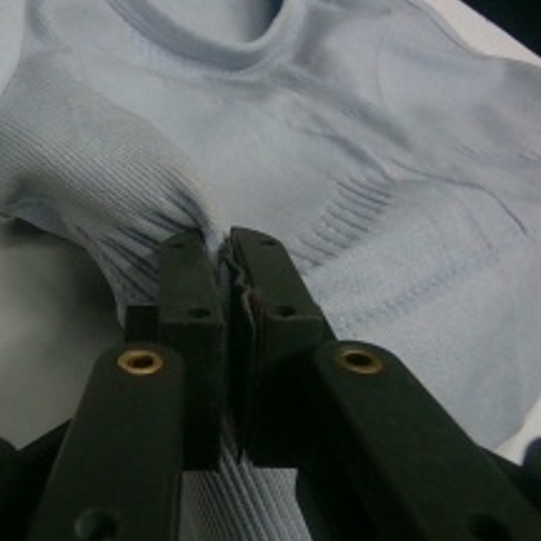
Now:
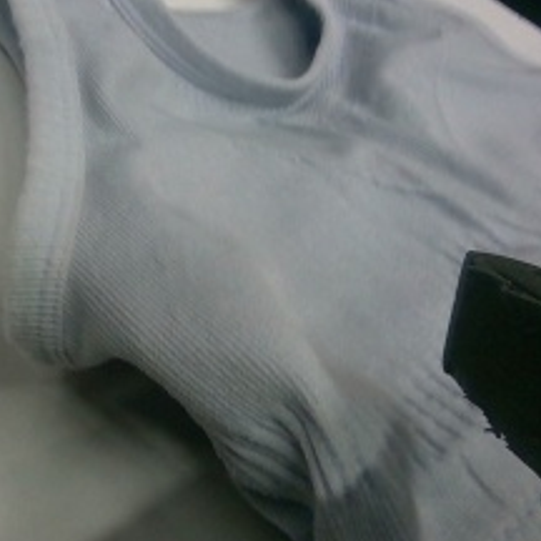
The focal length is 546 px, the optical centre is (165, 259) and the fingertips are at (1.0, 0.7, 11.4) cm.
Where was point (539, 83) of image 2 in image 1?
[483, 67]
